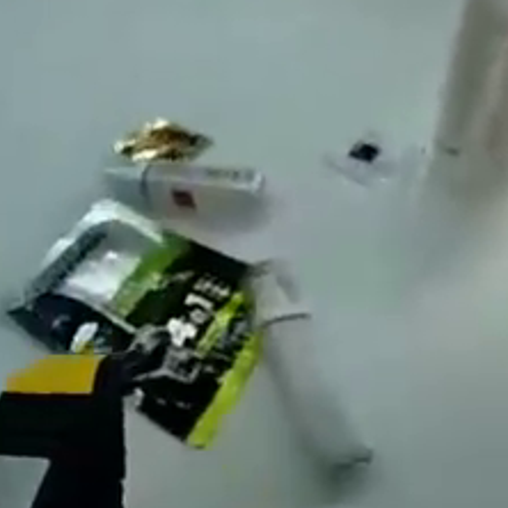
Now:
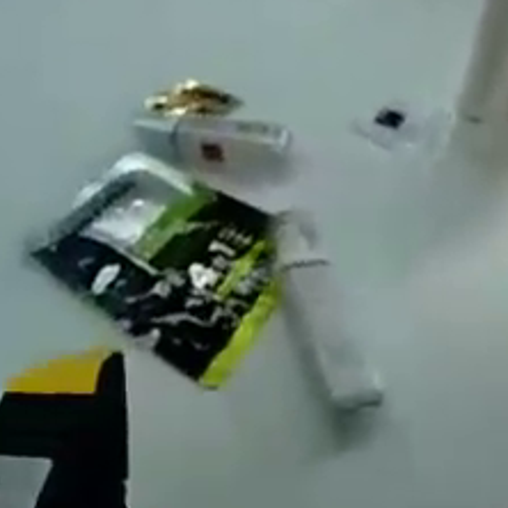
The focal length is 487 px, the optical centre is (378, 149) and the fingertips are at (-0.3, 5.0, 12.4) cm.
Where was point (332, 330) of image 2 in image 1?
[317, 386]
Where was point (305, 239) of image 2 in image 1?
[284, 290]
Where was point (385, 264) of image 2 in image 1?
[368, 308]
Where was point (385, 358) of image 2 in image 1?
[374, 408]
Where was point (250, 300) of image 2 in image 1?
[232, 356]
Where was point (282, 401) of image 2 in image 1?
[270, 458]
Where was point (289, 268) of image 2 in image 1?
[269, 323]
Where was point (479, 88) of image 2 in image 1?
[456, 117]
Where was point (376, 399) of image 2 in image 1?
[367, 455]
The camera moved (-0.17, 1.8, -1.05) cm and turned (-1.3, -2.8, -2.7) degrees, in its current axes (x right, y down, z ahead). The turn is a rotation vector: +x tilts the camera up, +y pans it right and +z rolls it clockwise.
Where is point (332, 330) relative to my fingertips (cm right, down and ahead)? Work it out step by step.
Match in image 1: (317, 386)
Lens distortion: too large to triangulate
Depth by eye ≈ 22.4 cm
Right of the camera ≈ -2.3 cm
Down from the camera ≈ 8.8 cm
Offset = (right, down, depth) - fingertips = (-2.3, 8.8, 22.4) - (-0.3, 5.0, 12.4) = (-2.0, 3.8, 10.0) cm
If I closed now, would that point be between the fingertips? no
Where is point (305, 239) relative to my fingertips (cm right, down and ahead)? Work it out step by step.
Match in image 1: (284, 290)
Lens distortion: too large to triangulate
Depth by eye ≈ 27.0 cm
Right of the camera = (x - centre x) · depth / focal length = (305 - 378) · 27.0 / 487 = -4.0 cm
Down from the camera = (y - centre y) · depth / focal length = (239 - 149) · 27.0 / 487 = 5.0 cm
Offset = (right, down, depth) - fingertips = (-4.0, 5.0, 27.0) - (-0.3, 5.0, 12.4) = (-3.7, 0.0, 14.6) cm
If I closed now, would that point be between the fingertips? no
